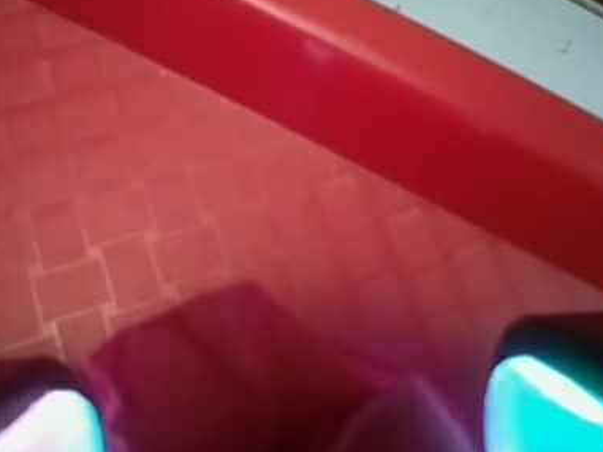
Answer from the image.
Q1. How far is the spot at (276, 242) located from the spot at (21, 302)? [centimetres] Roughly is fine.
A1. 5 centimetres.

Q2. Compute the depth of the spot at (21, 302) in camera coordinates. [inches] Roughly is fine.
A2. 4 inches.

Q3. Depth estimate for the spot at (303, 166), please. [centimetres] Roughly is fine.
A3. 10 centimetres.

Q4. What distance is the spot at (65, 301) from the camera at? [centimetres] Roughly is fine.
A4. 9 centimetres.

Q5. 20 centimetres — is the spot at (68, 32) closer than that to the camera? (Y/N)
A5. Y.

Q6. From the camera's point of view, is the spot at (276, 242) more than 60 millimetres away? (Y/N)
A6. Y.

